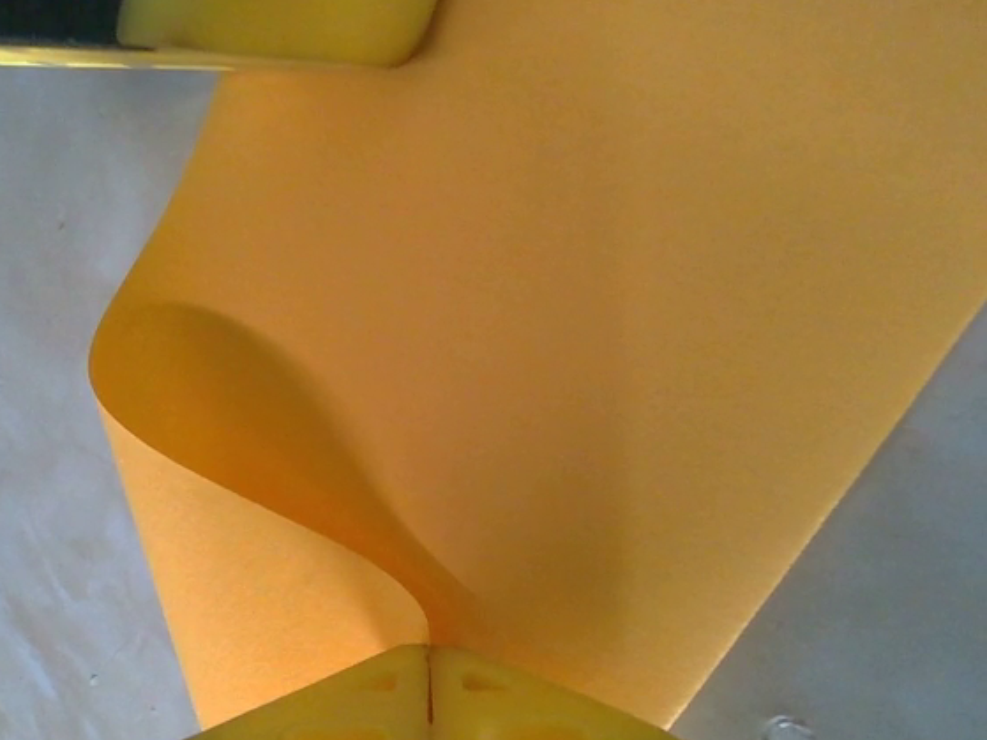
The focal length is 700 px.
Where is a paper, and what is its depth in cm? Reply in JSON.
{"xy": [599, 327], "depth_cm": 8.0}
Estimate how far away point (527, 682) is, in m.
0.079
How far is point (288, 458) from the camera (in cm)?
10.3
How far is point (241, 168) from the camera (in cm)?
10.0
